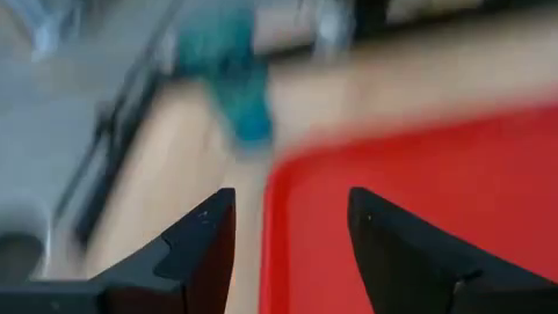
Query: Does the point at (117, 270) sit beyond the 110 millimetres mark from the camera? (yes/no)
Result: no
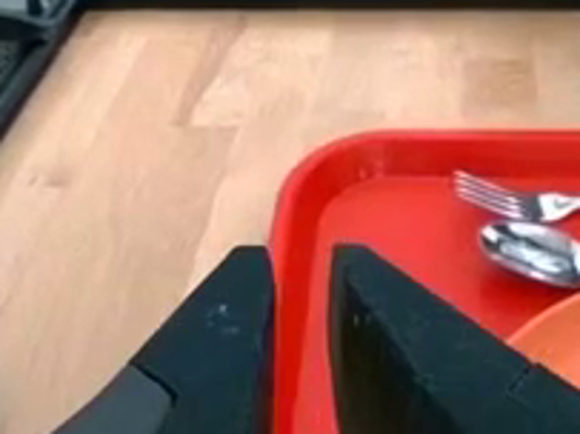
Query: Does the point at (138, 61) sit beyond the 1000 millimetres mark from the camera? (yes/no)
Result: no
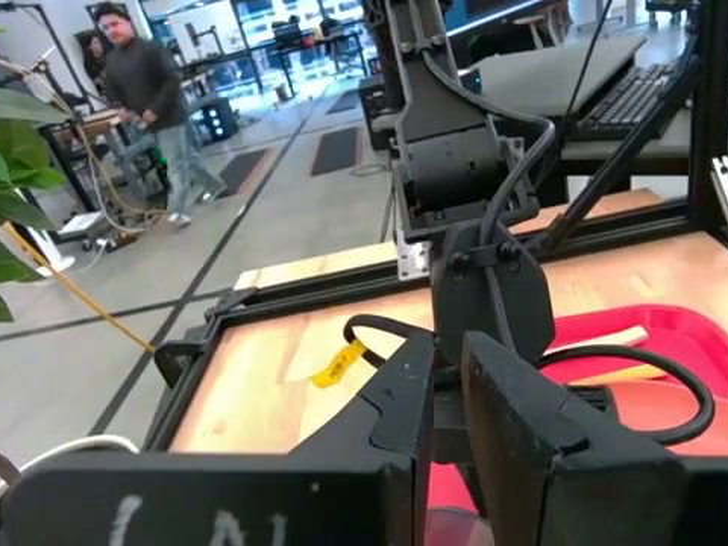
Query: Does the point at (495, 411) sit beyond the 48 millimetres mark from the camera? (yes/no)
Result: yes
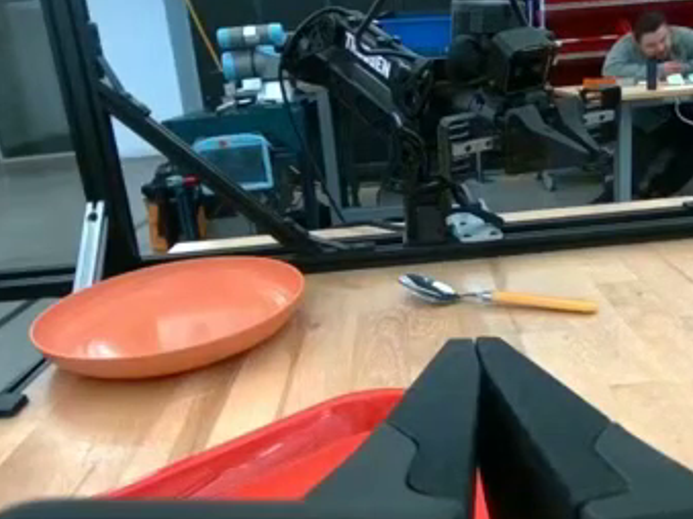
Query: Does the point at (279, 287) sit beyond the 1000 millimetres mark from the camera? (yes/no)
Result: no
